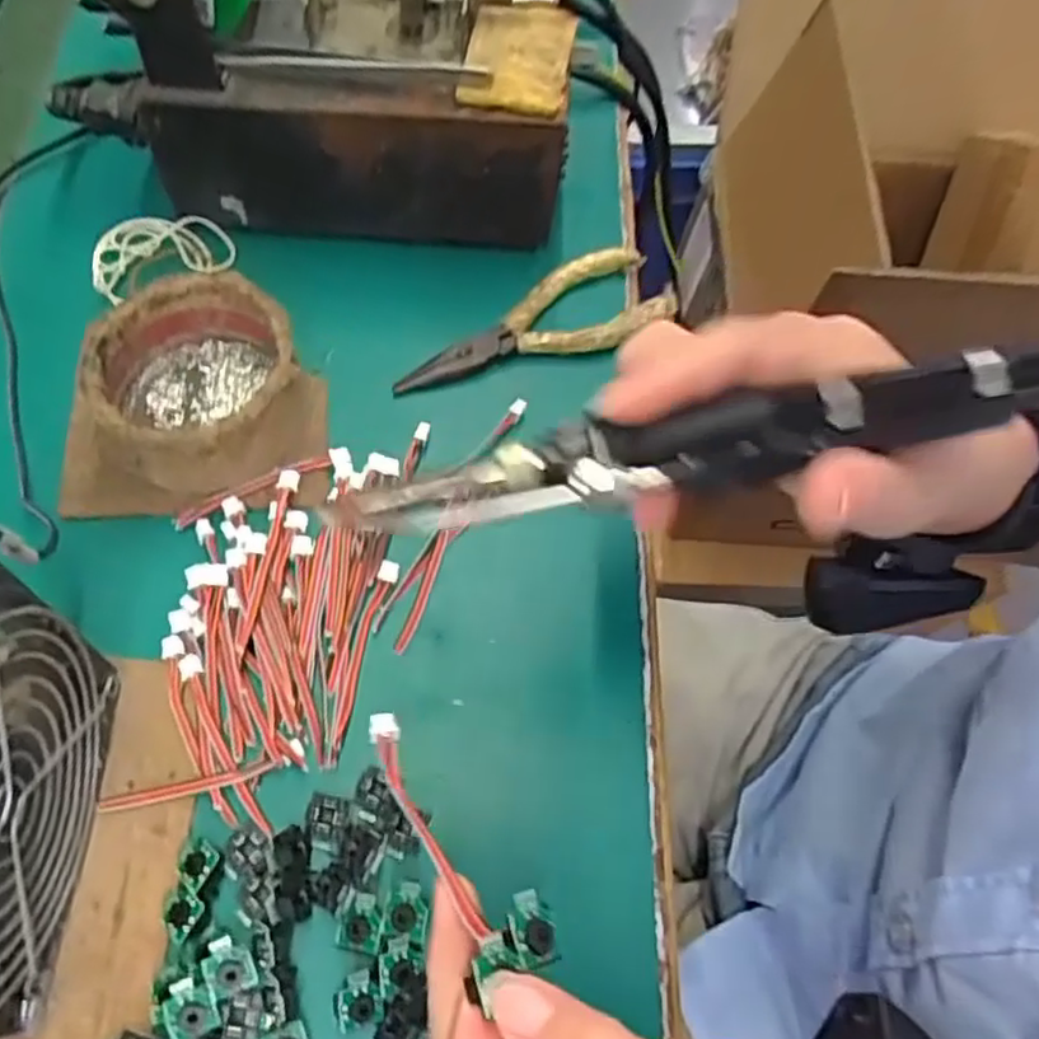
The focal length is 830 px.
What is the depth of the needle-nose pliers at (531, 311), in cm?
37.0
